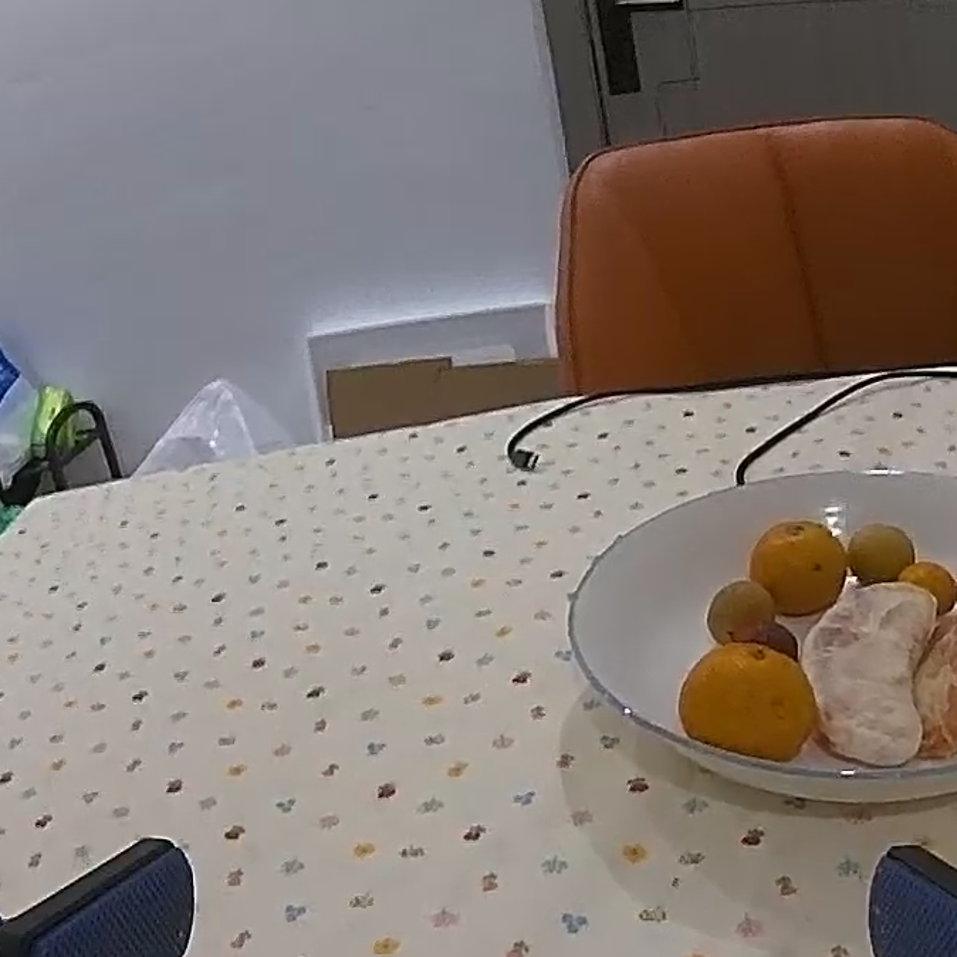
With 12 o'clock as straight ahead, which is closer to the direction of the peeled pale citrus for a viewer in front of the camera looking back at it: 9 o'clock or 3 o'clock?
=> 9 o'clock
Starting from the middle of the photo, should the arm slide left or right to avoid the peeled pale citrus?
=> left
